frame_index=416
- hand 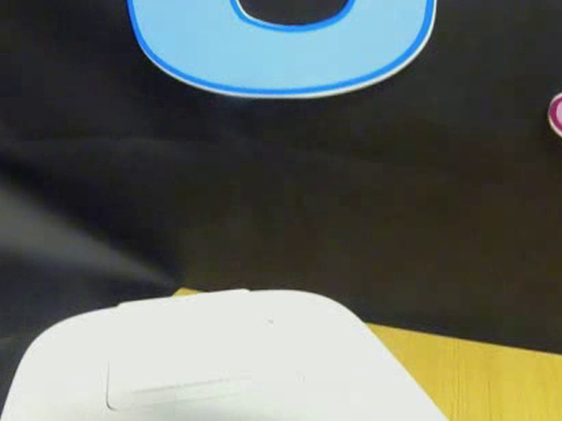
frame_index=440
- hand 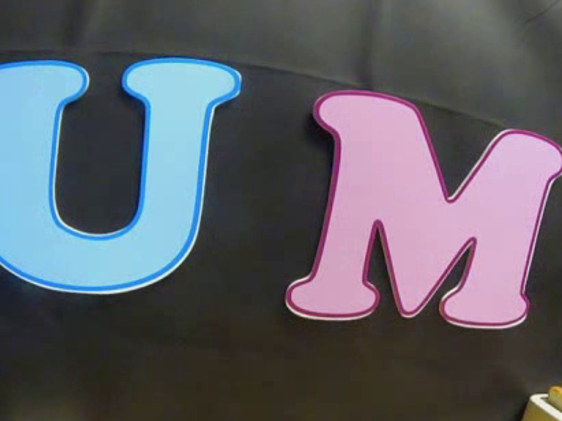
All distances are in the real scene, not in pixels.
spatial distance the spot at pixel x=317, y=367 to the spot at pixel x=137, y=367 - 24cm
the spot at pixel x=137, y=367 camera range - 52cm
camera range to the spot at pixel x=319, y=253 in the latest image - 52cm
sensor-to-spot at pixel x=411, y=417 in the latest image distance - 57cm
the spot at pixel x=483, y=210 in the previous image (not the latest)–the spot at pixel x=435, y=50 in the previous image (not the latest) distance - 19cm
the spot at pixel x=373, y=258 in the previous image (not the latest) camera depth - 50cm
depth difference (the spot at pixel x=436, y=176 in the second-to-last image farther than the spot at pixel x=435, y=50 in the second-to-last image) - 6cm
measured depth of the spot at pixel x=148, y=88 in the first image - 44cm
